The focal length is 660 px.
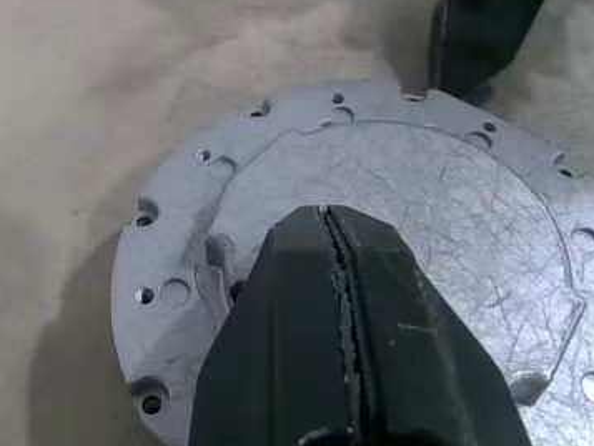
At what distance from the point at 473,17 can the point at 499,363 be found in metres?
0.11

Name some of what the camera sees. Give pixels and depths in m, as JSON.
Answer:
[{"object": "lid", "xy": [448, 217], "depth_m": 0.111}]

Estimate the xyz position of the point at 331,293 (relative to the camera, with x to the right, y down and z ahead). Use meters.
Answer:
(0.004, 0.008, 0.074)

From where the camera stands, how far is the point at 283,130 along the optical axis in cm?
12.5

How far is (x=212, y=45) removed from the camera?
0.614 feet

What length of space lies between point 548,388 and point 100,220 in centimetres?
9.7

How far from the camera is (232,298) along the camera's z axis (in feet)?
0.34

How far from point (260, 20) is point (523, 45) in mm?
79

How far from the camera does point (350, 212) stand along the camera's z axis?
0.10 metres

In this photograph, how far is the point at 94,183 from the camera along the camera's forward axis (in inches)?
6.04

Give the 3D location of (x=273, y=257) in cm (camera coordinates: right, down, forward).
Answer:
(-0.3, 0.4, 8.2)

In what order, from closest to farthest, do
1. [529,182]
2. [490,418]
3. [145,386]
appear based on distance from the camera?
[490,418] < [145,386] < [529,182]

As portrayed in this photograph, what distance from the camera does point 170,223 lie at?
11.3 cm

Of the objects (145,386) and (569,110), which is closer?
(145,386)

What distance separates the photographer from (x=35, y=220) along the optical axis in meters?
0.15

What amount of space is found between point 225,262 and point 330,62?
3.83 inches

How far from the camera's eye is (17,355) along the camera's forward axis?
12.7 cm

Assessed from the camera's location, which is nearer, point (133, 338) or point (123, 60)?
point (133, 338)
